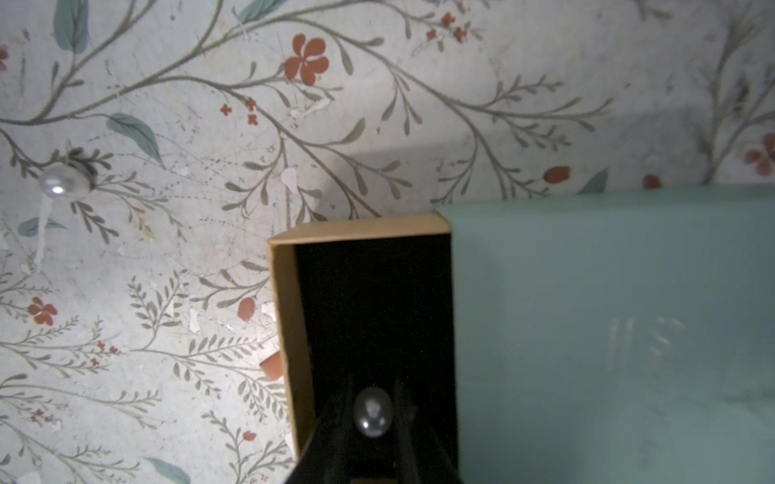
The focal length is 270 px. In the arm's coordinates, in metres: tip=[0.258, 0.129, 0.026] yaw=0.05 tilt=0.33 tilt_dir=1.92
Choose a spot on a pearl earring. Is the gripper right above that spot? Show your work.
Pearl earring: at (371, 412)
Spot straight below the gripper: (377, 392)
Gap right in the picture: about -0.001 m
Gap up in the picture: about 0.001 m
Picture right, in the arm's axes = (cos(yaw), sin(yaw)) = (cos(0.05), sin(0.05)) = (0.999, 0.050)
Picture up, in the arm's axes = (-sin(yaw), cos(yaw)) = (-0.050, 0.999)
Move = gap right * picture right + gap up * picture up = -0.001 * (0.999, 0.050) + 0.001 * (-0.050, 0.999) = (-0.001, 0.001) m
Target = tip + move = (0.258, 0.129) + (-0.001, 0.001) = (0.257, 0.130) m
Length of the move = sqrt((-0.001)^2 + 0.001^2) = 0.001 m
Lined up (within 0.02 m)? 0.001 < 0.02, so yes
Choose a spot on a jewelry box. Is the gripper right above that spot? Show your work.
Jewelry box: at (608, 313)
Spot straight below the gripper: (377, 392)
Gap right in the picture: about 0.059 m
Gap up in the picture: about 0.038 m
Picture right, in the arm's axes = (cos(yaw), sin(yaw)) = (cos(0.05), sin(0.05)) = (0.999, 0.050)
Picture up, in the arm's axes = (-sin(yaw), cos(yaw)) = (-0.050, 0.999)
Move = gap right * picture right + gap up * picture up = 0.059 * (0.999, 0.050) + 0.038 * (-0.050, 0.999) = (0.057, 0.041) m
Target = tip + move = (0.258, 0.129) + (0.057, 0.041) = (0.315, 0.170) m
Length of the move = sqrt(0.057^2 + 0.041^2) = 0.070 m
Lined up (within 0.02 m)? 0.070 >= 0.02, so no
